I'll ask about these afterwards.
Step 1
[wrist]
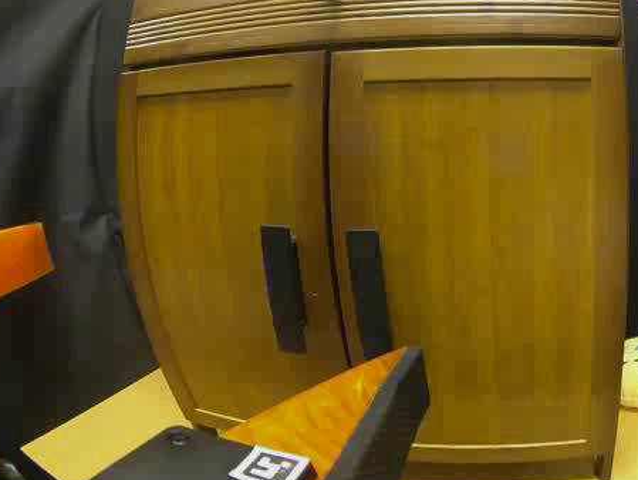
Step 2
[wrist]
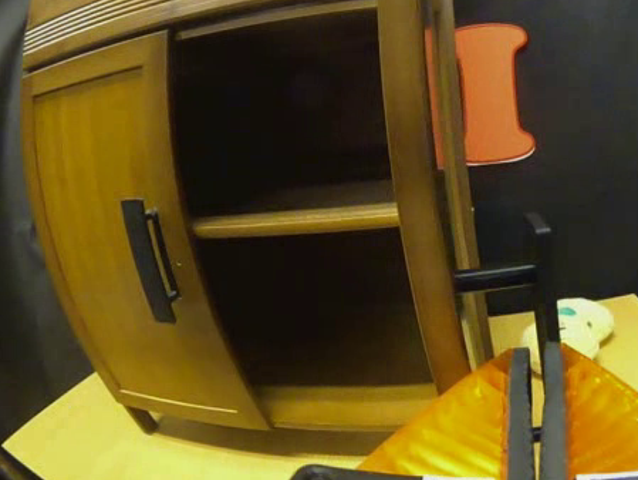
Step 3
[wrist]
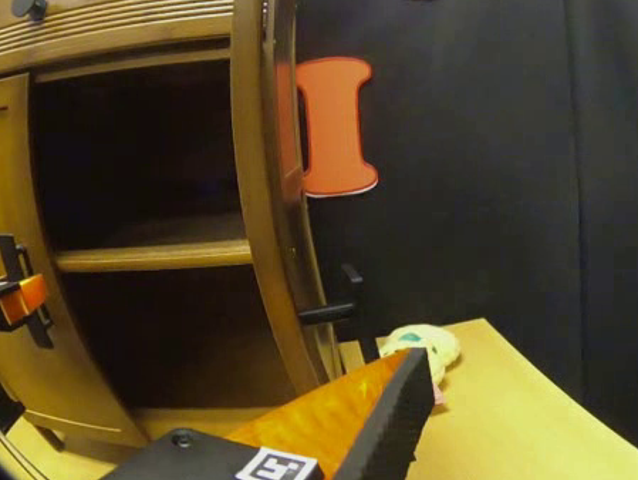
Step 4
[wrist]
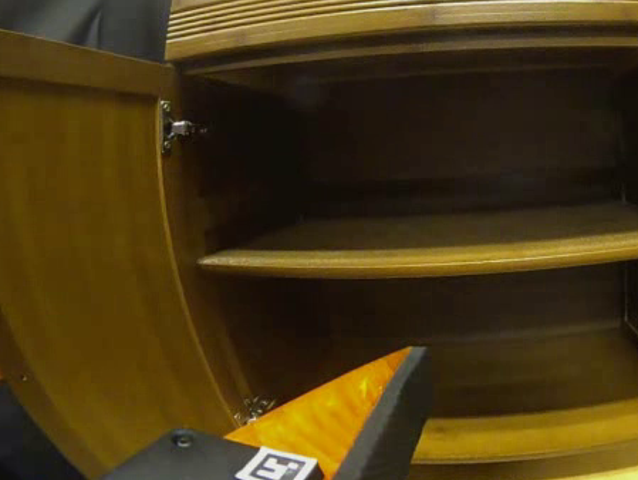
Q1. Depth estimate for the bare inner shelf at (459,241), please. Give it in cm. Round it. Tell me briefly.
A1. It's about 50 cm away.

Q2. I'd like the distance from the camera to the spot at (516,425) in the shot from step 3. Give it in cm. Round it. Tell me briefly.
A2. Roughly 63 cm.

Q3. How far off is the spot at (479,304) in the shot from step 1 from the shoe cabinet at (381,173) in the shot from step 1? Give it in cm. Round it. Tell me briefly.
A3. About 17 cm, straight-line.

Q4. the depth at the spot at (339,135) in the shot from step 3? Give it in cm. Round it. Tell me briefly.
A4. 104 cm from the camera.

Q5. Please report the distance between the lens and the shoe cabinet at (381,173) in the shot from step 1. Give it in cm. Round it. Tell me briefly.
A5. Close to 43 cm.

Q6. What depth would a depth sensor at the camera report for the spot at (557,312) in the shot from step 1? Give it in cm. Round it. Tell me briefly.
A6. It's 40 cm away.

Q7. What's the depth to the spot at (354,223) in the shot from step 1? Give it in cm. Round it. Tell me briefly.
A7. The camera is 45 cm from the spot at (354,223) in the shot from step 1.

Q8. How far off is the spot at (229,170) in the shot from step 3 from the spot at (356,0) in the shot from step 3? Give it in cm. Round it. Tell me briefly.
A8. I get 54 cm.

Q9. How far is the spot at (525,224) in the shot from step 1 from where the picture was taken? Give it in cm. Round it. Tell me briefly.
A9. Maybe 39 cm.

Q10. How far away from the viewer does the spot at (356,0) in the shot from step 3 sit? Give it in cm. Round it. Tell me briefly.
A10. The spot at (356,0) in the shot from step 3 sits about 94 cm away.

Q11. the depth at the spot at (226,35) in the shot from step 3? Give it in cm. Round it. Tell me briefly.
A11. 42 cm or so.

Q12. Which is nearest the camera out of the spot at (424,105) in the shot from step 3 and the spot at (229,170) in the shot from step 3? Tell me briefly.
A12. Should be the spot at (229,170) in the shot from step 3.

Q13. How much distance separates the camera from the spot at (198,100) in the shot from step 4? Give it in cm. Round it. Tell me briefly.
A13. Approximately 53 cm.

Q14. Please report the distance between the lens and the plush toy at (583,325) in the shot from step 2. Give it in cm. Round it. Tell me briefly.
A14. Roughly 69 cm from the viewpoint.

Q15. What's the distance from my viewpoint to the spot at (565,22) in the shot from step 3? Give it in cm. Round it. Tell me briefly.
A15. Approximately 92 cm.

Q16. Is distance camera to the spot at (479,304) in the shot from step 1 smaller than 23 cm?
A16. nope

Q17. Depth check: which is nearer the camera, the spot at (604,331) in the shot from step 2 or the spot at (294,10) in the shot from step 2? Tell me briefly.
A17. It's the spot at (294,10) in the shot from step 2.

